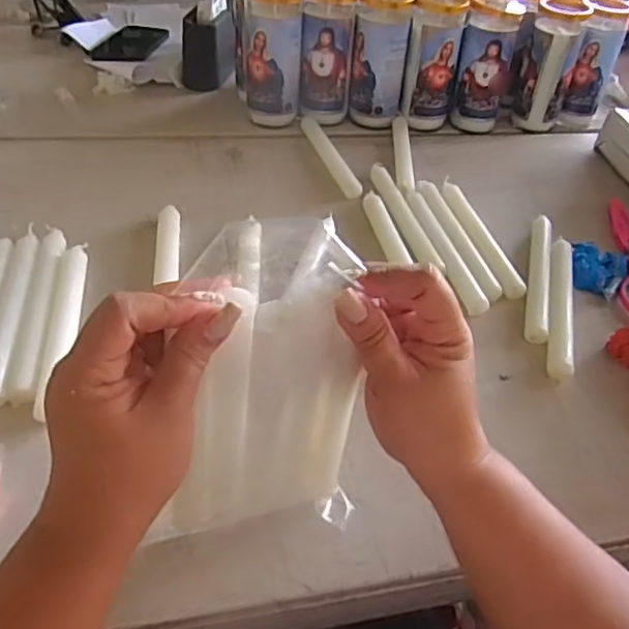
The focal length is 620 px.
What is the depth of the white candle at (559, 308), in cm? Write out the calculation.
Endpoints: (561, 237), (560, 379)
Actual span ≈ 14.1 cm
Apparent span = √((561 - 560)² + (379 - 237)²) = 142 px
Distance = focal length · actual span / apparent span = 620 · 14.1 / 142 = 61.6 cm
